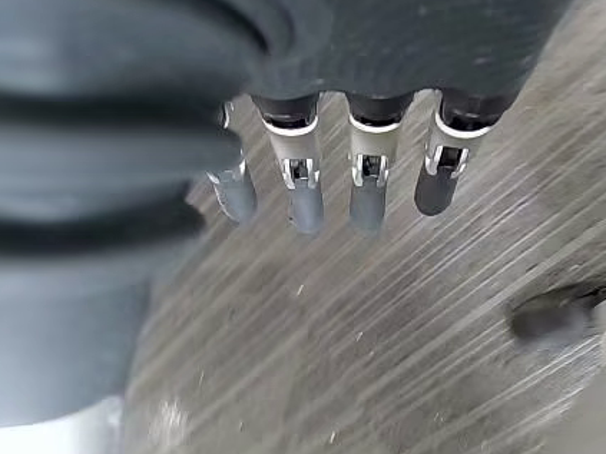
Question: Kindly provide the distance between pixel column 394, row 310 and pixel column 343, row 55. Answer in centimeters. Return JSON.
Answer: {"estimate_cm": 57}

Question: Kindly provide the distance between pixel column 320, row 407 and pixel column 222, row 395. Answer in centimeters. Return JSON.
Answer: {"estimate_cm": 19}

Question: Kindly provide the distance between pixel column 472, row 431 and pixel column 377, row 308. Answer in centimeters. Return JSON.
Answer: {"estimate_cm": 21}

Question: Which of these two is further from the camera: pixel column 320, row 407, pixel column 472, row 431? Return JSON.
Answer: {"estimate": "pixel column 320, row 407"}

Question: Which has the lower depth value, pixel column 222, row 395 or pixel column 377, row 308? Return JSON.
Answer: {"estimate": "pixel column 377, row 308"}

